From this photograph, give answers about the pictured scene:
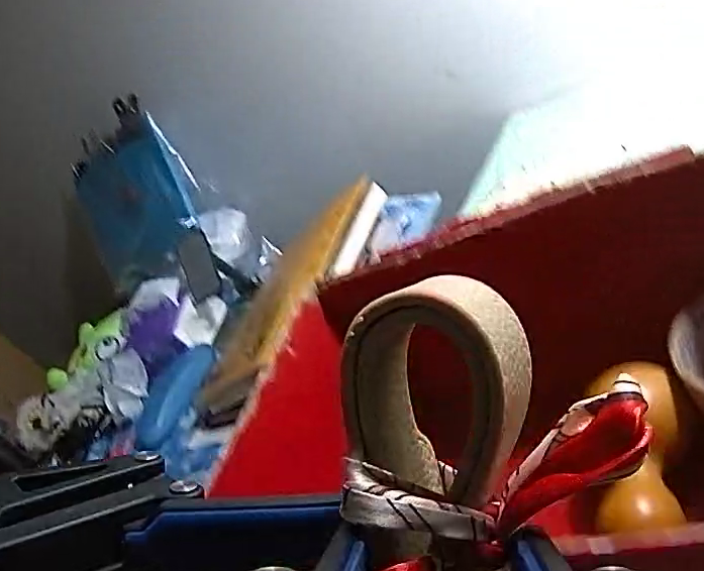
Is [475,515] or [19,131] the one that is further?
[19,131]

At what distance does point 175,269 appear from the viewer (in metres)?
1.03

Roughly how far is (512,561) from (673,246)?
0.861ft

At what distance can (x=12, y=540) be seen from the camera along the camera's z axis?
5.91 inches

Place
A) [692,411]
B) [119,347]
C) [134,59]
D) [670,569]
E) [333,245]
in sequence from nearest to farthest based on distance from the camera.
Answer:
[670,569] < [692,411] < [333,245] < [134,59] < [119,347]

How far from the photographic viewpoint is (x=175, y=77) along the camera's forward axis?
3.235ft

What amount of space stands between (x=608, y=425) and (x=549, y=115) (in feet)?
2.25

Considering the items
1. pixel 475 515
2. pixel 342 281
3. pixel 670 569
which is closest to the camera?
pixel 475 515

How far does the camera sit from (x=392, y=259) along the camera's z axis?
0.43 m

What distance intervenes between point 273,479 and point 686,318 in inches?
9.24

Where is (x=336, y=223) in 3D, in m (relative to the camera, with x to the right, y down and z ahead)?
(-0.017, -0.066, 0.804)

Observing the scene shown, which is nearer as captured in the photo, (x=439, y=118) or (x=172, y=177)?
(x=439, y=118)

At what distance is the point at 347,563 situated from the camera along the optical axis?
11.5 centimetres

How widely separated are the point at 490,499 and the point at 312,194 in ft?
3.03

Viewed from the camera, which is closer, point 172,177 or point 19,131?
point 172,177

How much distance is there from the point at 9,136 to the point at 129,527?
1.24 metres

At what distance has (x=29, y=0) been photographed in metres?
0.99

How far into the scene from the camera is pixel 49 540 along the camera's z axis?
15.5 centimetres

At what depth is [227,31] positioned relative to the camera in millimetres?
899

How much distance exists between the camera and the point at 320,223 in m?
0.86

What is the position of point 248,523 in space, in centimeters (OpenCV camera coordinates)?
(-2.4, 5.3, 16.5)

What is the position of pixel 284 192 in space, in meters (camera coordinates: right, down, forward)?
(-0.096, -0.132, 1.058)

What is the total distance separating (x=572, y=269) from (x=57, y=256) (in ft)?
4.16
